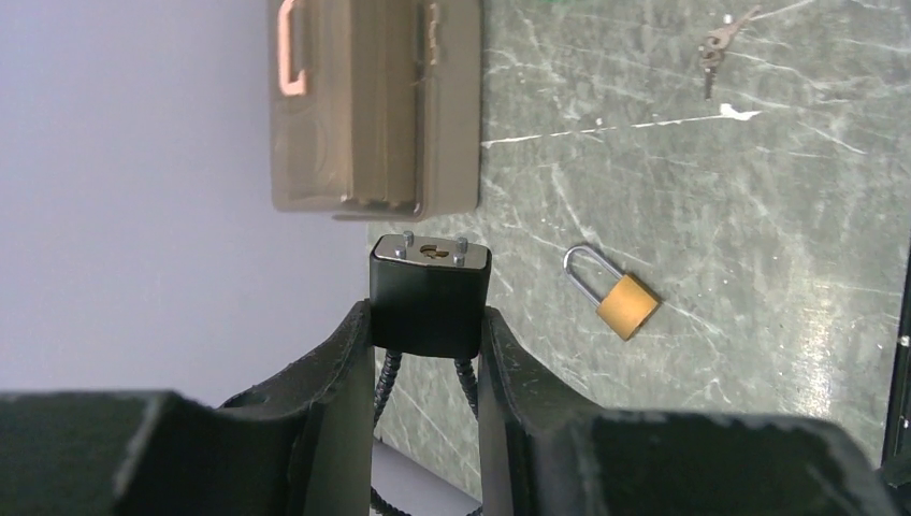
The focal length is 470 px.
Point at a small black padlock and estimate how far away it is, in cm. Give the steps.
Pixel: (428, 271)
Opposite edges: (419, 355), (433, 238)
Size in the image = sqrt((433 - 419)^2 + (355 - 238)^2) = 118 px
Physical size ≈ 3.4 cm
Distance from the camera = focal length * physical size / size in the image = 470 * 3.4 / 118 = 13.5 cm
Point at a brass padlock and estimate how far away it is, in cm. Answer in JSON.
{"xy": [627, 305], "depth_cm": 47.4}
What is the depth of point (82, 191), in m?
0.551
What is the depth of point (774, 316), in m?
0.398
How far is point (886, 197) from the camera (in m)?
0.342
